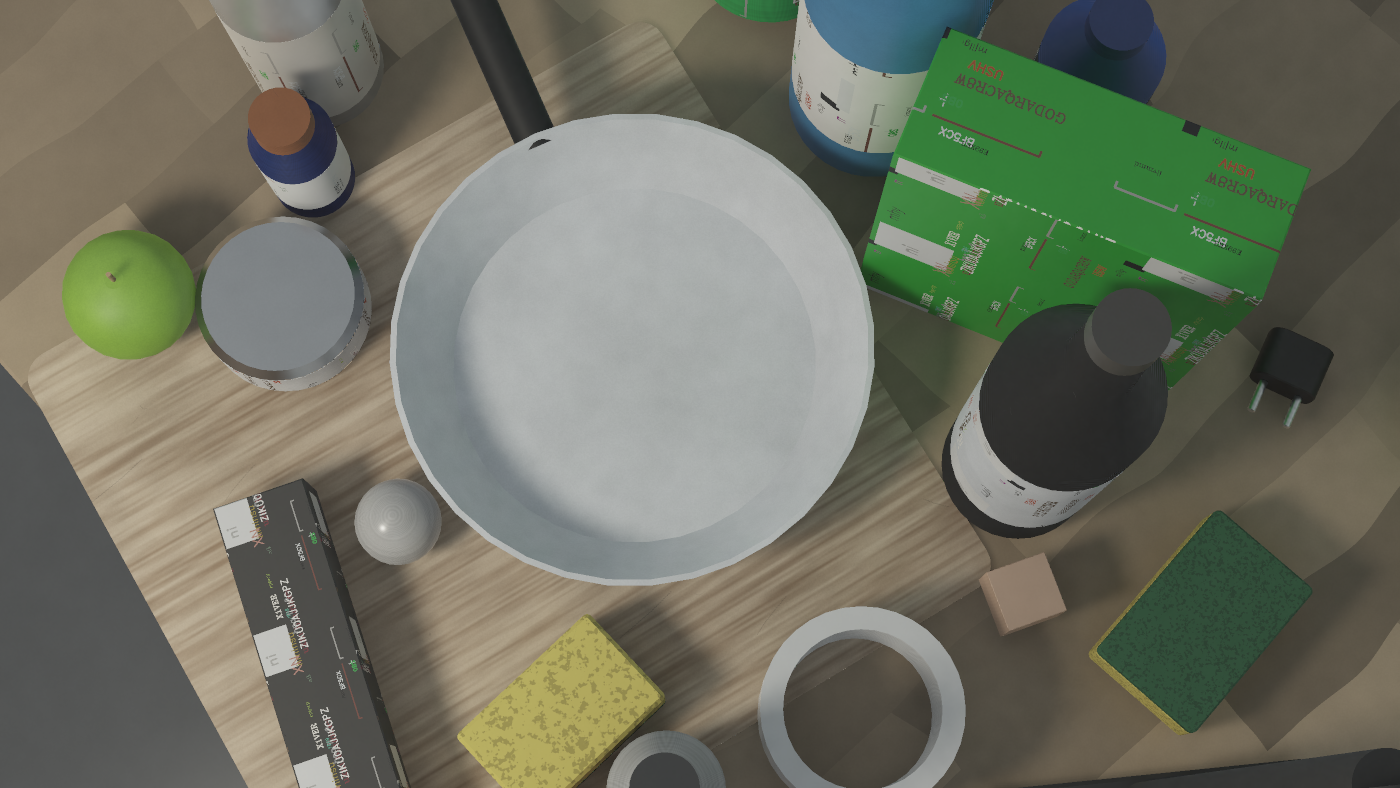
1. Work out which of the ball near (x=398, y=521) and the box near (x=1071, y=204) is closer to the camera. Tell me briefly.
The box is closer to the camera.
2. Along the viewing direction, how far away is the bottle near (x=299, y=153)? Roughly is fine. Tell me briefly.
The depth is 105 cm.
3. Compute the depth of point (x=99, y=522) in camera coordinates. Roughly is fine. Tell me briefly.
Point (x=99, y=522) sits about 191 cm away.
